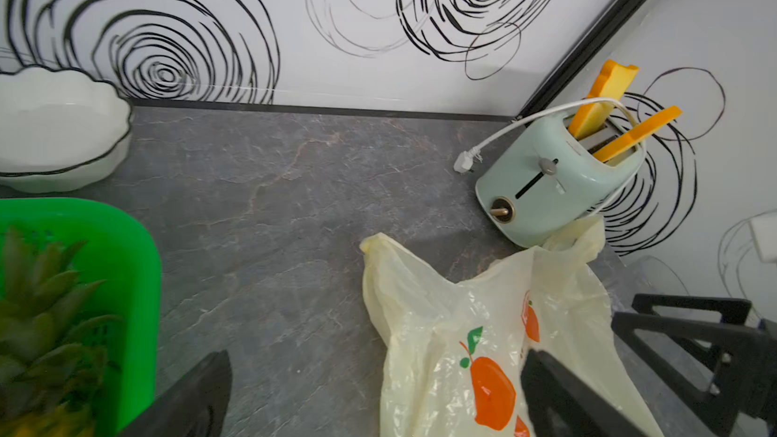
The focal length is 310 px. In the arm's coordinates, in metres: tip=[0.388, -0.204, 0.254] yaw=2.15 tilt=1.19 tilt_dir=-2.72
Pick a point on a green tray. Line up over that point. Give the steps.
Green tray: at (122, 235)
Going straight down, the gripper lands at: (266, 429)
Error right in the picture ~ -0.140 m
Error up in the picture ~ 0.104 m
Picture right, in the arm's axes = (cos(yaw), sin(yaw)) = (cos(2.15), sin(2.15)) = (-0.547, 0.837)
Picture up, in the arm's axes = (-sin(yaw), cos(yaw)) = (-0.837, -0.547)
Move = error right * picture right + error up * picture up = -0.140 * (-0.547, 0.837) + 0.104 * (-0.837, -0.547) = (-0.010, -0.174) m
Target = tip + move = (0.388, -0.204) + (-0.010, -0.174) = (0.378, -0.378) m
Length of the move = sqrt((-0.010)**2 + (-0.174)**2) = 0.174 m
Lined up to begin with (within 0.02 m)? 0.174 >= 0.02, so no
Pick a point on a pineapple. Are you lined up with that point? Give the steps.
Pineapple: at (16, 381)
Going straight down, the gripper lands at: (266, 429)
Error right in the picture ~ -0.150 m
Error up in the picture ~ 0.011 m
Picture right, in the arm's axes = (cos(yaw), sin(yaw)) = (cos(2.15), sin(2.15)) = (-0.547, 0.837)
Picture up, in the arm's axes = (-sin(yaw), cos(yaw)) = (-0.837, -0.547)
Move = error right * picture right + error up * picture up = -0.150 * (-0.547, 0.837) + 0.011 * (-0.837, -0.547) = (0.073, -0.132) m
Target = tip + move = (0.388, -0.204) + (0.073, -0.132) = (0.461, -0.336) m
Length of the move = sqrt(0.073**2 + (-0.132)**2) = 0.151 m
Lined up (within 0.02 m)? 0.151 >= 0.02, so no
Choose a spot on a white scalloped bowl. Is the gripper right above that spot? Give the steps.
White scalloped bowl: at (38, 126)
Going straight down, the gripper lands at: (266, 429)
Error right in the picture ~ -0.291 m
Error up in the picture ~ 0.240 m
Picture right, in the arm's axes = (cos(yaw), sin(yaw)) = (cos(2.15), sin(2.15)) = (-0.547, 0.837)
Picture up, in the arm's axes = (-sin(yaw), cos(yaw)) = (-0.837, -0.547)
Move = error right * picture right + error up * picture up = -0.291 * (-0.547, 0.837) + 0.240 * (-0.837, -0.547) = (-0.042, -0.375) m
Target = tip + move = (0.388, -0.204) + (-0.042, -0.375) = (0.346, -0.579) m
Length of the move = sqrt((-0.042)**2 + (-0.375)**2) = 0.377 m
Lined up (within 0.02 m)? 0.377 >= 0.02, so no
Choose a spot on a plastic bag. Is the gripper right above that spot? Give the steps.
Plastic bag: at (460, 333)
Going straight down, the gripper lands at: (266, 429)
Error right in the picture ~ 0.147 m
Error up in the picture ~ 0.065 m
Picture right, in the arm's axes = (cos(yaw), sin(yaw)) = (cos(2.15), sin(2.15)) = (-0.547, 0.837)
Picture up, in the arm's axes = (-sin(yaw), cos(yaw)) = (-0.837, -0.547)
Move = error right * picture right + error up * picture up = 0.147 * (-0.547, 0.837) + 0.065 * (-0.837, -0.547) = (-0.135, 0.087) m
Target = tip + move = (0.388, -0.204) + (-0.135, 0.087) = (0.253, -0.117) m
Length of the move = sqrt((-0.135)**2 + 0.087**2) = 0.161 m
Lined up (within 0.02 m)? 0.161 >= 0.02, so no
